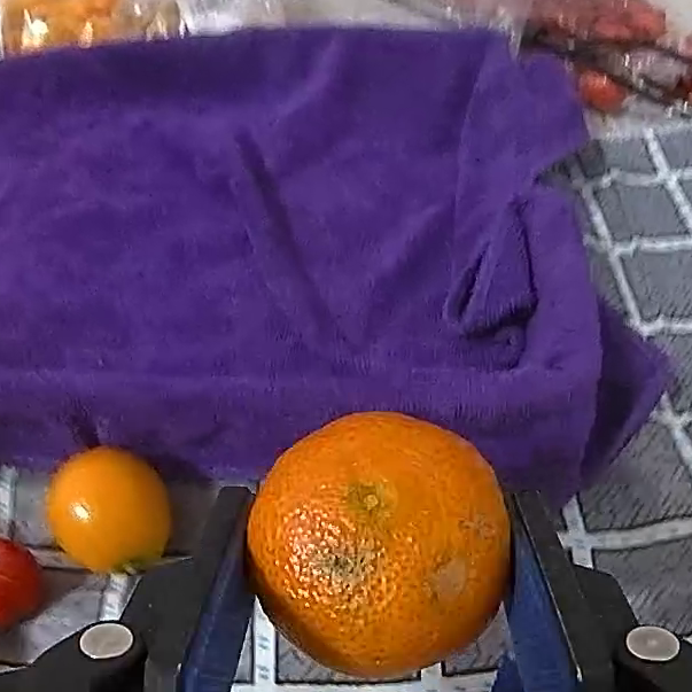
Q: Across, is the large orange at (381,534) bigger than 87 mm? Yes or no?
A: No
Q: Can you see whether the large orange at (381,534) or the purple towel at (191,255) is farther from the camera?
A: The purple towel is further.
